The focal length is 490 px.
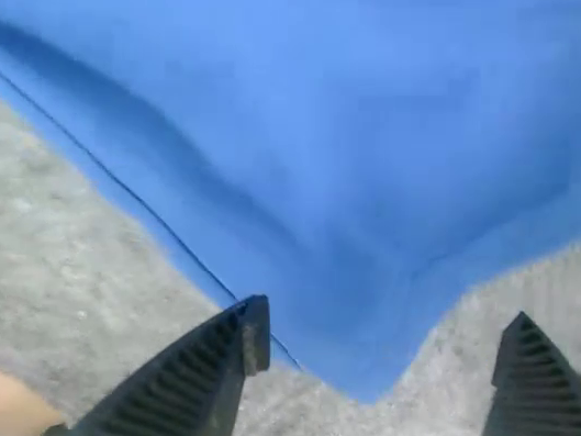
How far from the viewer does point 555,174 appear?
0.156m

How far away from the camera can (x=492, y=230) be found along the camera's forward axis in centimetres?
16.5

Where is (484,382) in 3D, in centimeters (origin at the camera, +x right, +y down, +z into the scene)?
(7.5, 6.4, 19.1)

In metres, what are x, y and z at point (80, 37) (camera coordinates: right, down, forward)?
(-0.059, -0.051, 0.141)

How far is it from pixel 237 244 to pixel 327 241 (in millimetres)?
30

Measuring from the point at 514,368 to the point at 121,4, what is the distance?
133 mm

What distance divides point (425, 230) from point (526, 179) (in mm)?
35

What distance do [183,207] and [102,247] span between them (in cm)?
3.3

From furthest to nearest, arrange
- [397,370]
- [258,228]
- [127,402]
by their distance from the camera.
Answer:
[397,370]
[258,228]
[127,402]

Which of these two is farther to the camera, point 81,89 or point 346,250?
point 346,250

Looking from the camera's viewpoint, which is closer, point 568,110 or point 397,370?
point 568,110

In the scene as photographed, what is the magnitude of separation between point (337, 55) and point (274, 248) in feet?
0.212

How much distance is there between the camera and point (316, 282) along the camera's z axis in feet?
0.562

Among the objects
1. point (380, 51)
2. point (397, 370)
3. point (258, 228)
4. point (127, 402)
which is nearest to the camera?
point (127, 402)

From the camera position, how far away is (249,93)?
147 millimetres

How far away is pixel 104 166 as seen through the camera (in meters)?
0.157

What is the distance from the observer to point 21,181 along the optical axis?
0.522 feet

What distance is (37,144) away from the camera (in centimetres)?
15.4

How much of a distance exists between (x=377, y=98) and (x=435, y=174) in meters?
0.031

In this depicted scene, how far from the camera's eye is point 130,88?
146mm

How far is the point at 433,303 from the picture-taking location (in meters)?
0.177

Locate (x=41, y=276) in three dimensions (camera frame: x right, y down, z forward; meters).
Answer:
(-0.086, 0.020, 0.173)
